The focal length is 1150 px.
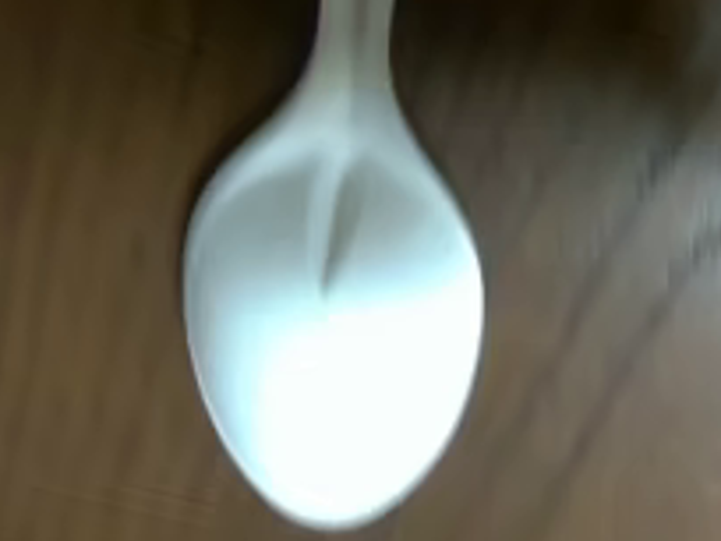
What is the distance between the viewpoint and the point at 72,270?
0.501ft

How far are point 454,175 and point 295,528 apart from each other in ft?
0.200

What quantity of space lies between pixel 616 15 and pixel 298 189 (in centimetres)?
4.4

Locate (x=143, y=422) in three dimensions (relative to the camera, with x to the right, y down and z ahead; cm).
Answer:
(-3.0, 2.1, 16.3)

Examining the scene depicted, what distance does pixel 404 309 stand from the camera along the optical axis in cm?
14.7

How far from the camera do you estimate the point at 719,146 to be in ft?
0.429

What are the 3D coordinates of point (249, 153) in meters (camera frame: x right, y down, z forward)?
(-0.013, -0.014, 0.141)

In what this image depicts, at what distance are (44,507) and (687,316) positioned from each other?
3.82 inches

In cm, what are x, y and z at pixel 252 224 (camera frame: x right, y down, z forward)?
(-1.3, -0.6, 14.5)

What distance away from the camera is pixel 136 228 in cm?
14.8

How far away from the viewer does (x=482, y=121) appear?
0.134m

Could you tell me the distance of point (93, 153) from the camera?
0.473ft

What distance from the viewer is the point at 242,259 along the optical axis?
0.148 meters

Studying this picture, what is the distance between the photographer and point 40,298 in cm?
15.6

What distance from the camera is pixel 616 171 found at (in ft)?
0.441
